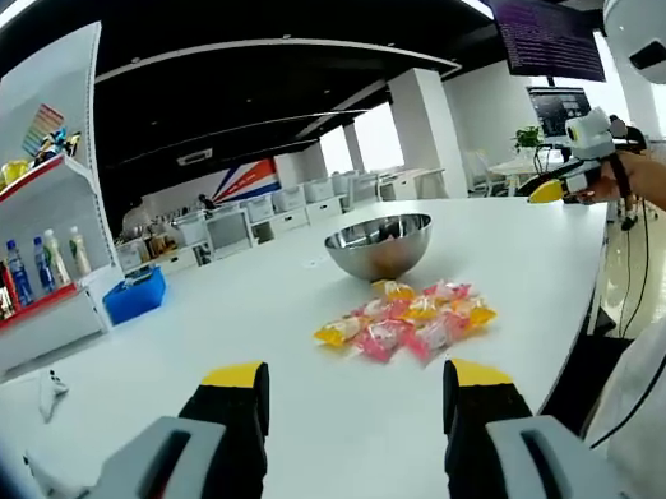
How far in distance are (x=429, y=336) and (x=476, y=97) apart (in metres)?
5.38

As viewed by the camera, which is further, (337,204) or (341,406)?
(337,204)

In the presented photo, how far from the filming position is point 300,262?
0.76 metres

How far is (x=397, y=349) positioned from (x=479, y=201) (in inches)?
31.95

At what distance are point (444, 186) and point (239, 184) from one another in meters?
4.27

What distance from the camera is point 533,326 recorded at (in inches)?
8.98

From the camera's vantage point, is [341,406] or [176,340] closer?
[341,406]

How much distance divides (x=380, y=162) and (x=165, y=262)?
4602 mm

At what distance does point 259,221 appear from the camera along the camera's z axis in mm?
2489

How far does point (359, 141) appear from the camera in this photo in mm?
5570

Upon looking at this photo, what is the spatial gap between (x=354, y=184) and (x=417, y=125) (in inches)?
85.11

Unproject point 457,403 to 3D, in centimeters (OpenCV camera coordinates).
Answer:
(3.9, 5.2, 7.1)

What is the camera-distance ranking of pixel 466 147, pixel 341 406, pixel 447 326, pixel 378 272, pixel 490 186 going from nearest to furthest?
pixel 341 406, pixel 447 326, pixel 378 272, pixel 490 186, pixel 466 147

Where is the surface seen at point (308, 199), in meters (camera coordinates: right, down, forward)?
(-0.264, -0.519, 2.784)

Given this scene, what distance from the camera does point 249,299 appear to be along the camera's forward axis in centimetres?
56.7

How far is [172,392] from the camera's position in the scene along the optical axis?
28.5 cm

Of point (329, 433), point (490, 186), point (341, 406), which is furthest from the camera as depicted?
point (490, 186)

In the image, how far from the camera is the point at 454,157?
13.476 feet

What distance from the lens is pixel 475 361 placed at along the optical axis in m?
0.22

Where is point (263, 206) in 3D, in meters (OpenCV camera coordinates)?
(-0.670, -0.408, 2.498)

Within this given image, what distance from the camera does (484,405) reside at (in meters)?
0.07

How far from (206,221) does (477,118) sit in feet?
15.93
